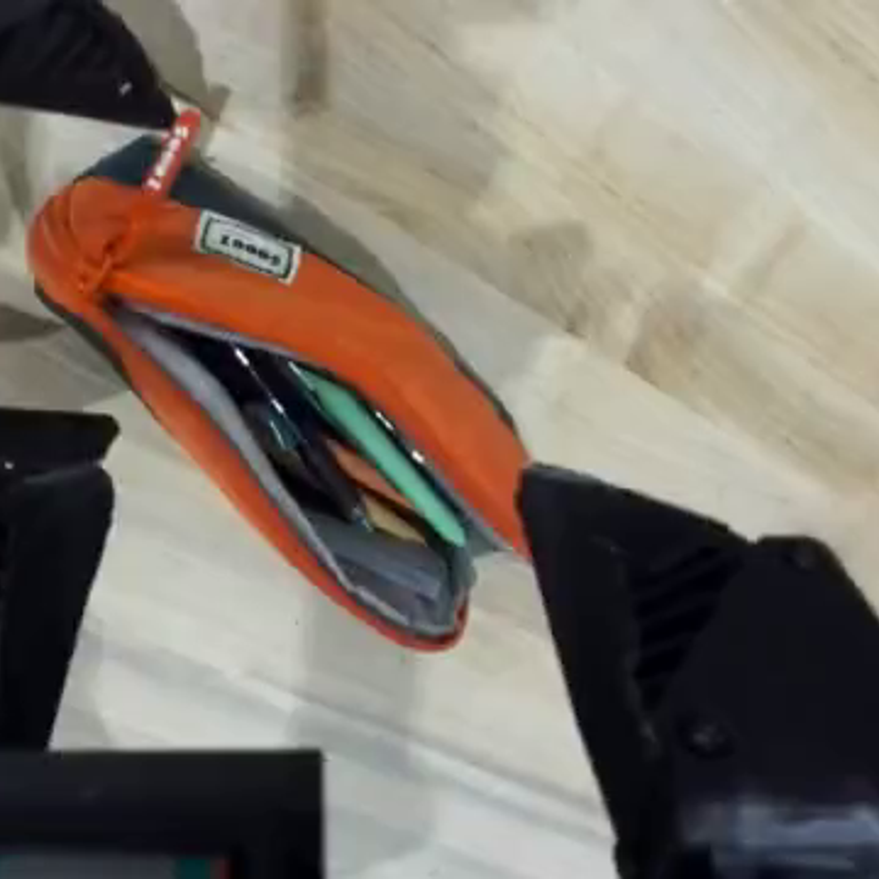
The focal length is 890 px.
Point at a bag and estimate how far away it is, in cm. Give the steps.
Pixel: (316, 399)
Endpoints: (89, 173), (472, 556)
Size in the image = sqrt((472 - 89)^2 + (556 - 173)^2) = 542 px
Real size ≈ 21.8 cm
Depth = focal length * real size / size in the image = 890 * 21.8 / 542 = 35.8 cm
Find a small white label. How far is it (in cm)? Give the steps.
Pixel: (230, 240)
Endpoints: (199, 229), (295, 263)
Size in the image = sqrt((295 - 199)^2 + (263 - 229)^2) = 102 px
Real size ≈ 3.6 cm
Depth = focal length * real size / size in the image = 890 * 3.6 / 102 = 31.4 cm
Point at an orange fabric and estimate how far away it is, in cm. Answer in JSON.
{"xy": [387, 357], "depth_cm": 30.7}
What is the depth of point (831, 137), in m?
0.36
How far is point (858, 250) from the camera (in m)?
0.38
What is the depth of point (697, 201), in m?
0.36
